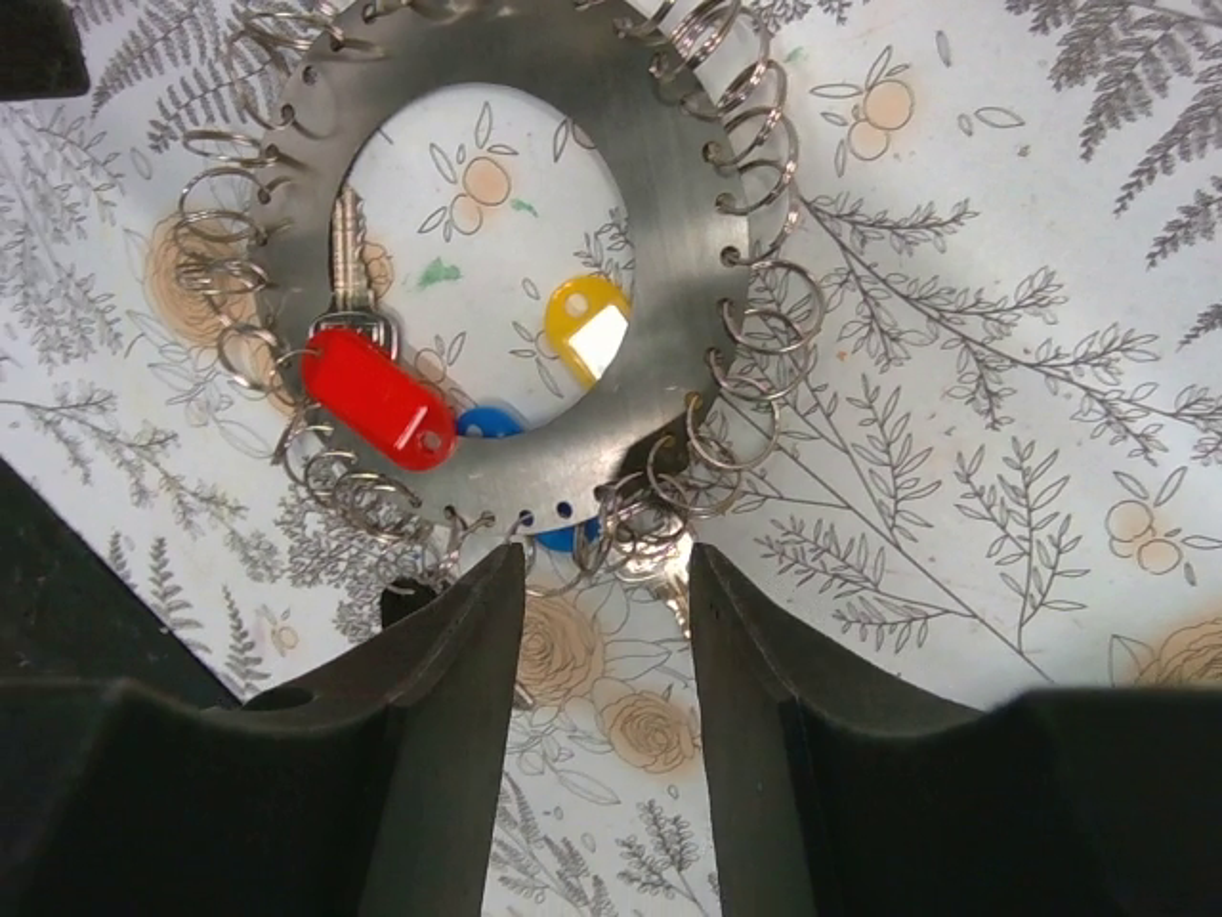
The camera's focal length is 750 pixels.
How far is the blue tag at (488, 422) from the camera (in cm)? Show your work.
Real size ≈ 1.7 cm
Edge pixels: (457, 422), (520, 422)
Apparent size = 520 − 457 = 63 px
Depth = focal length × real size / apparent size = 750 × 1.7 / 63 = 20.2 cm
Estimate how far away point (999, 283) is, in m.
0.160
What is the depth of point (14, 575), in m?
0.286
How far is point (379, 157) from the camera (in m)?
0.193
